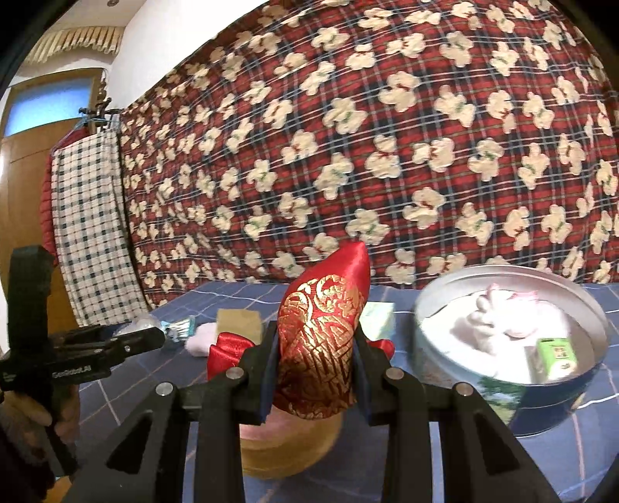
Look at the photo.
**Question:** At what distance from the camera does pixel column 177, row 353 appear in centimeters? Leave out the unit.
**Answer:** 33

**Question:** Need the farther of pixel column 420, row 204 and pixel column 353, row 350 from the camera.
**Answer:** pixel column 420, row 204

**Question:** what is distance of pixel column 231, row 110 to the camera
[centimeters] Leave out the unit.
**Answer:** 46

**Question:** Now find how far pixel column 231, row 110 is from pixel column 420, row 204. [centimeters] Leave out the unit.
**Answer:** 47

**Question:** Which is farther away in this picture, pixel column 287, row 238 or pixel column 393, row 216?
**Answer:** pixel column 287, row 238

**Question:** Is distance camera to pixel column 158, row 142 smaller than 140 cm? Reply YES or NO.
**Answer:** YES.

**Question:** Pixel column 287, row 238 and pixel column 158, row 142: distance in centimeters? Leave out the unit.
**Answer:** 59

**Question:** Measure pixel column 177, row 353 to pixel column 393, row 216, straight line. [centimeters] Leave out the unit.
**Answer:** 44

